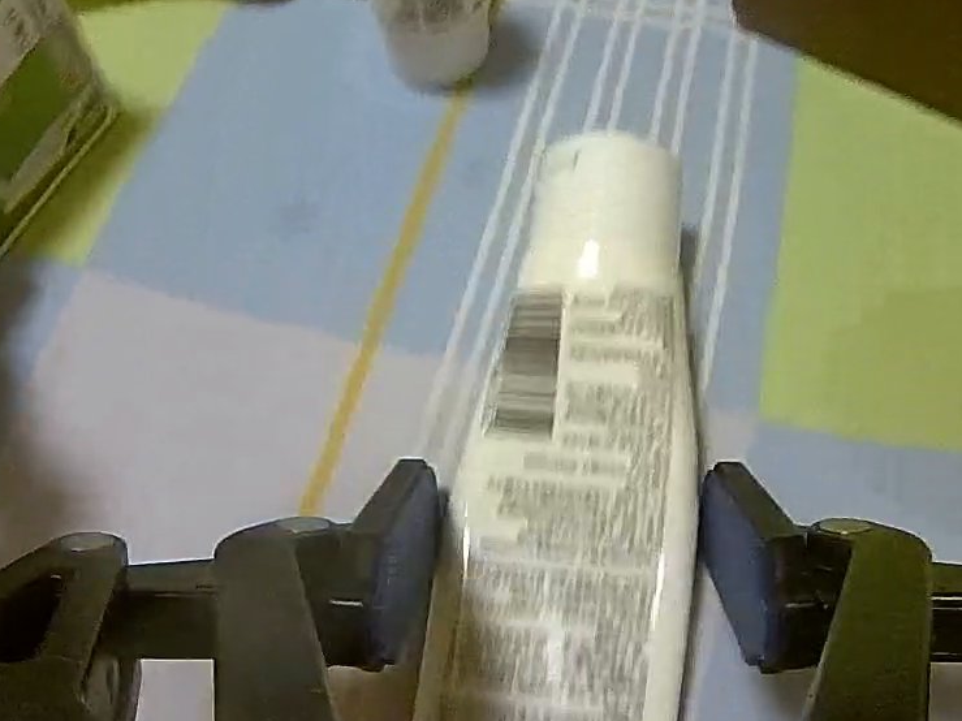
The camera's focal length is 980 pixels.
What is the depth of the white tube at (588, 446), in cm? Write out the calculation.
True size ≈ 3.5 cm
Edge pixels: (466, 430), (699, 462)
Apparent size = √((699 - 466)² + (462 - 430)²) = 235 px
Distance = focal length · true size / apparent size = 980 · 3.5 / 235 = 14.6 cm
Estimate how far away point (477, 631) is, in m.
0.129
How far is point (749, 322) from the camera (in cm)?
19.1
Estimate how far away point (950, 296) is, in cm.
19.4
